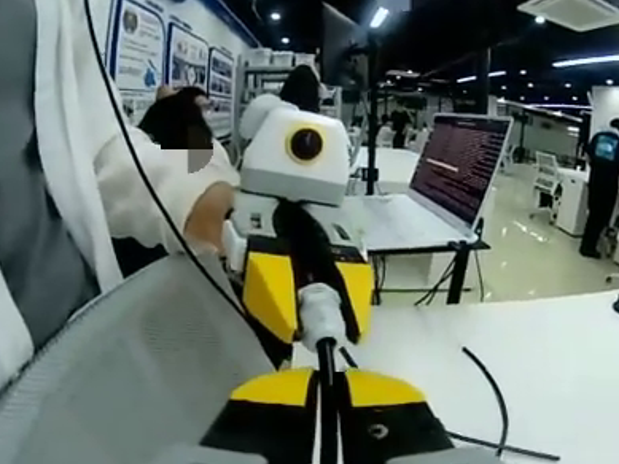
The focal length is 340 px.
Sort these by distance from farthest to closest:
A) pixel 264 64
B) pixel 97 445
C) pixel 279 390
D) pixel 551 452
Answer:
pixel 264 64 → pixel 551 452 → pixel 97 445 → pixel 279 390

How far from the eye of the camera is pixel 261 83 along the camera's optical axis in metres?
4.159

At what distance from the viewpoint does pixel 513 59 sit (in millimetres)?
4058

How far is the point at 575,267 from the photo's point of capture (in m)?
2.387

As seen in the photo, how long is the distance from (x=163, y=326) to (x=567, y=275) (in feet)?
10.154

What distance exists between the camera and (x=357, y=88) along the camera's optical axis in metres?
1.507

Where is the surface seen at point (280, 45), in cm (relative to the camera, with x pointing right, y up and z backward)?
(-47.9, 284.8, -455.3)

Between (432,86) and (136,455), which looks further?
(432,86)

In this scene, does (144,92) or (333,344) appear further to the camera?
(144,92)

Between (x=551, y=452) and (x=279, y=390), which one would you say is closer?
(x=279, y=390)

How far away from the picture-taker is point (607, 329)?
1.607ft

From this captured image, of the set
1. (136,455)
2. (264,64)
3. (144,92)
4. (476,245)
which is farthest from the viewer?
(264,64)

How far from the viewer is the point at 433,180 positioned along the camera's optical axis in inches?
30.72

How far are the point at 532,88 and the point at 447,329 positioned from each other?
19.149ft

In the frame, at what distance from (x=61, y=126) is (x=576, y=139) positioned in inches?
259.67

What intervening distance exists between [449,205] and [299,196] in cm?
54.0

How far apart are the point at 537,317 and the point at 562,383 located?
0.714 ft

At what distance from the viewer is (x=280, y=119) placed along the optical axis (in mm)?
220

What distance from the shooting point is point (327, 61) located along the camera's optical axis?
1.290 metres

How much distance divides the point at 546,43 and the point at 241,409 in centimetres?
536.7

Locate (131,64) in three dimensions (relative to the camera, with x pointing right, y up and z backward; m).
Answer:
(-1.175, 1.064, -1.750)

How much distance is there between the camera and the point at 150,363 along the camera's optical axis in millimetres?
251

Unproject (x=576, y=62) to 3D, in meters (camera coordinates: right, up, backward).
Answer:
(4.030, 2.575, -3.386)
